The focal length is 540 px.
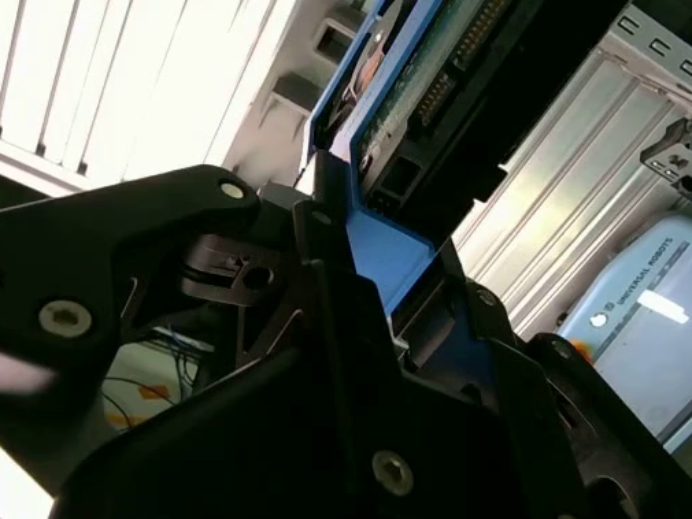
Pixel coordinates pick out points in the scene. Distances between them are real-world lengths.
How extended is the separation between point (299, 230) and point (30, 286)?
0.166ft

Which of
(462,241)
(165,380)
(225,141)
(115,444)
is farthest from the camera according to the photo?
(165,380)

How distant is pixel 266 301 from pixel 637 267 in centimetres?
49.7

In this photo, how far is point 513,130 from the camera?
117 mm

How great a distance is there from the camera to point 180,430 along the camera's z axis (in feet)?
0.213

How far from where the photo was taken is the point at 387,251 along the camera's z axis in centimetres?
13.0

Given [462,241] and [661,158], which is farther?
[462,241]

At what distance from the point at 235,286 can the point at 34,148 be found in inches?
18.89

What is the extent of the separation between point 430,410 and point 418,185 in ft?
0.187

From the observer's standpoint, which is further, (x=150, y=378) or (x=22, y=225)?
(x=150, y=378)

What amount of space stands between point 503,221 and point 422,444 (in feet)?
1.581

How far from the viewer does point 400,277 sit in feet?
0.436

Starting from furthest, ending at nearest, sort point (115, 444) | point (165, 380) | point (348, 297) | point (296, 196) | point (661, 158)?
point (165, 380) > point (661, 158) > point (296, 196) > point (348, 297) > point (115, 444)

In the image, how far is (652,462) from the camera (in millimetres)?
100

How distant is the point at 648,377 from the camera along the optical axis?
0.594m

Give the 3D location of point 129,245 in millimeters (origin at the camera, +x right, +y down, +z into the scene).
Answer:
(-34, -2, 84)

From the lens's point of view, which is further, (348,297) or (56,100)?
(56,100)

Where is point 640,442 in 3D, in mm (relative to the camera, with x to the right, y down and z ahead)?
(56, 35, 104)

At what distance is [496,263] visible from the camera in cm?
55.7

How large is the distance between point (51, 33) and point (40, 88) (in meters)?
0.051

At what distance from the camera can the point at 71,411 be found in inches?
2.70

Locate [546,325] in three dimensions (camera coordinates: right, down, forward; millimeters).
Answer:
(218, 72, 598)

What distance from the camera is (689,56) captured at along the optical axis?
0.282 metres
